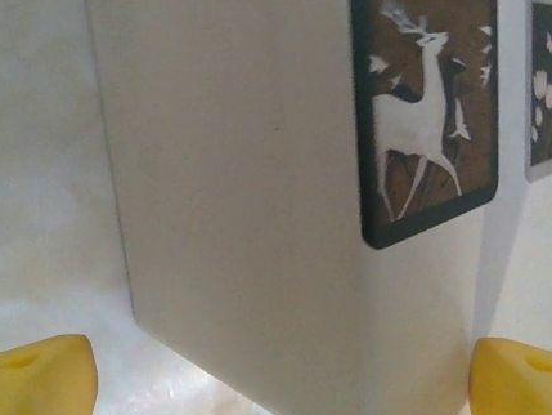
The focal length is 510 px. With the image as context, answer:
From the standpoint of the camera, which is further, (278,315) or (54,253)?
(54,253)

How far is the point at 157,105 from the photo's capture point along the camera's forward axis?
0.10 m

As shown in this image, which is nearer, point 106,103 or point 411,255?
point 411,255

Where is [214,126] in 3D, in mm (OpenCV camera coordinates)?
(-11, -14, 87)

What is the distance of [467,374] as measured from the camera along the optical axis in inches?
3.68

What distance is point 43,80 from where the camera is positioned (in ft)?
0.39

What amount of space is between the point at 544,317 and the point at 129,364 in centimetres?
10.6

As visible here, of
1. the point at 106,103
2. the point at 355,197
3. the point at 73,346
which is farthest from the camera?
the point at 106,103

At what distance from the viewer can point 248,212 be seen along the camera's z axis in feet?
0.28

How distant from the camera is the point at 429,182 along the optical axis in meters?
0.08

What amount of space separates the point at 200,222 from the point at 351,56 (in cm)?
4.9

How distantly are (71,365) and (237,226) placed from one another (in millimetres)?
37

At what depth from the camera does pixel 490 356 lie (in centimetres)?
8.7

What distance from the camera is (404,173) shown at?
71 mm

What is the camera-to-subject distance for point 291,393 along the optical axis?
87mm

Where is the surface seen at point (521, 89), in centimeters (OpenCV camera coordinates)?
(4.6, -2.2, 9.4)

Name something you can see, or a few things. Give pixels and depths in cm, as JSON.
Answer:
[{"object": "deer tile", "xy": [426, 117], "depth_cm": 7.3}]

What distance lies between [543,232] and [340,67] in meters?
0.07
